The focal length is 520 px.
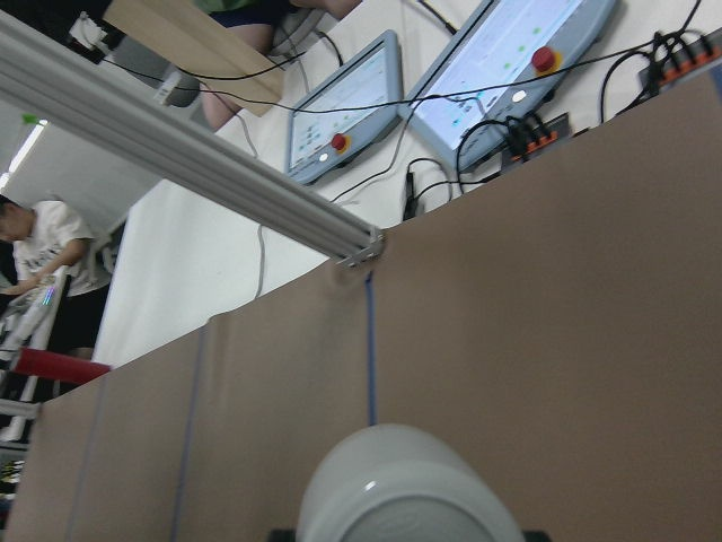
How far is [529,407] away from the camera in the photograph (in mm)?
460

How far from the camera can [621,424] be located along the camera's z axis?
15.91 inches

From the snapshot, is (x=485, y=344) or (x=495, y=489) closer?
(x=495, y=489)

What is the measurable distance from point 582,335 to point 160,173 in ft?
1.364

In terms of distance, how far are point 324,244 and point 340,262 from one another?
50mm

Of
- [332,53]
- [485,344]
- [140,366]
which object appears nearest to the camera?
[485,344]

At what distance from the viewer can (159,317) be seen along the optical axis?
4.318ft

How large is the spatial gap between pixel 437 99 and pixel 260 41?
83.8cm

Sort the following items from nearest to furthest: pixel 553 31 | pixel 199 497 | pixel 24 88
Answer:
1. pixel 24 88
2. pixel 553 31
3. pixel 199 497

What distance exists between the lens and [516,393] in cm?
47.3

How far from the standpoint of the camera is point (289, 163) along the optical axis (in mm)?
1064

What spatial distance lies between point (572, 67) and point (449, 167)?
0.206m

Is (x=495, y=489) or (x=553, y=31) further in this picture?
(x=553, y=31)

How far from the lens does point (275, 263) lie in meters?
1.027

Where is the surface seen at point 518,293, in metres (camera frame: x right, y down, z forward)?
(0.151, 0.023, 0.505)

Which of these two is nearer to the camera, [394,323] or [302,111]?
[394,323]

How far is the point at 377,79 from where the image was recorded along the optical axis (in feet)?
3.085

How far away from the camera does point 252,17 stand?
1431 mm

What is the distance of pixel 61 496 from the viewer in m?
1.105

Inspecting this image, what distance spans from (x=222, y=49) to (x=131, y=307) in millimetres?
753

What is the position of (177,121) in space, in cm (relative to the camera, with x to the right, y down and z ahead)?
(-16.8, -13.4, 47.4)

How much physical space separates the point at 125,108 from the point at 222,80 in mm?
837

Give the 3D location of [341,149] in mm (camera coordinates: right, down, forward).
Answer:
(-38, -216, 941)
